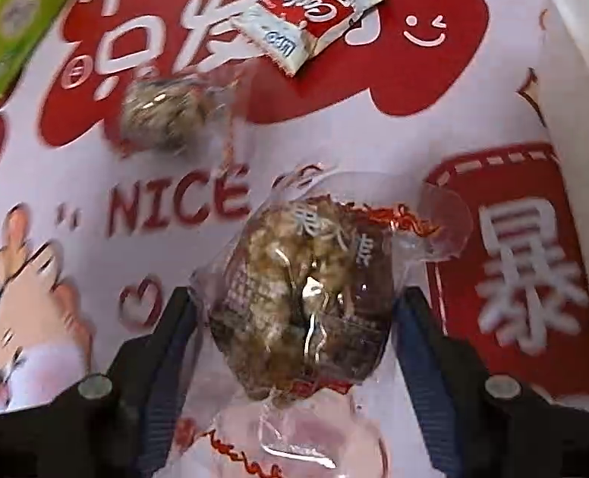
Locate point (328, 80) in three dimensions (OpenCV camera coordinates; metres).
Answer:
(0.019, -0.088, 0.246)

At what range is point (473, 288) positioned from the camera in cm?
19.8

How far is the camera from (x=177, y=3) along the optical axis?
299 mm

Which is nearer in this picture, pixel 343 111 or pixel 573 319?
pixel 573 319

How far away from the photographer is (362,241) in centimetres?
11.1

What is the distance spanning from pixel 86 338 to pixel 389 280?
197 millimetres

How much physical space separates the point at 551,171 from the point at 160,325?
0.190m

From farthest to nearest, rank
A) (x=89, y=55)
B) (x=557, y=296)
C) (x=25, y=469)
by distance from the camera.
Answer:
(x=89, y=55) → (x=557, y=296) → (x=25, y=469)

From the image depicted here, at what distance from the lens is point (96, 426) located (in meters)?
0.072

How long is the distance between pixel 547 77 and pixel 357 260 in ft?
0.473

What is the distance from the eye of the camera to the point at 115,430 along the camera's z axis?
7.4 centimetres

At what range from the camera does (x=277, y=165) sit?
0.789 feet

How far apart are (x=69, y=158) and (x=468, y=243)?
25.3 centimetres

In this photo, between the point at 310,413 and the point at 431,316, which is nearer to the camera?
the point at 431,316

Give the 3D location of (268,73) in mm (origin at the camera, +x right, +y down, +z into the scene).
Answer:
(-15, -96, 258)

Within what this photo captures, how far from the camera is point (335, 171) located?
231 mm

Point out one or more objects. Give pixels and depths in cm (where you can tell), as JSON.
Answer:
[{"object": "white bin", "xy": [584, 11], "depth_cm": 16.2}, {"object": "clear-wrapped nut cake", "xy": [303, 307]}, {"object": "red-and-white sachet", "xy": [307, 14], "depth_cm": 23.8}]

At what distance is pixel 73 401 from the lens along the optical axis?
7.5 centimetres
